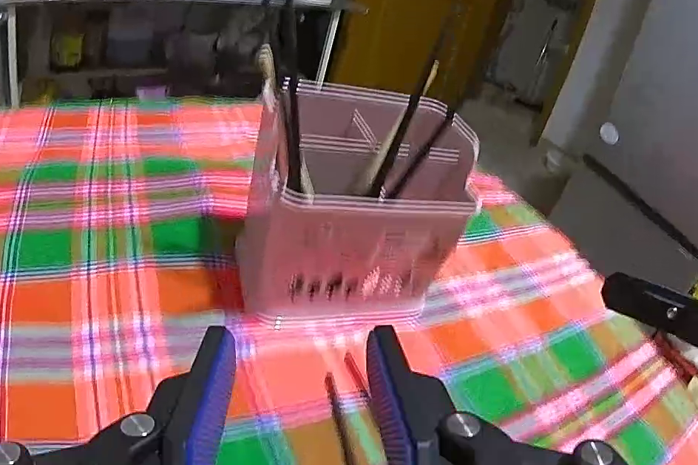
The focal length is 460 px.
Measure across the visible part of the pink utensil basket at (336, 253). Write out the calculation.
Real size ≈ 17.1 cm
Edges: (344, 315), (377, 91)
Size in the image = √((377 − 344)² + (315 − 91)²) = 226 px
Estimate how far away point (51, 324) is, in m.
0.27
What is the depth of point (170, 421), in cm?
7.9
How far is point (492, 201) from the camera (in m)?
0.52
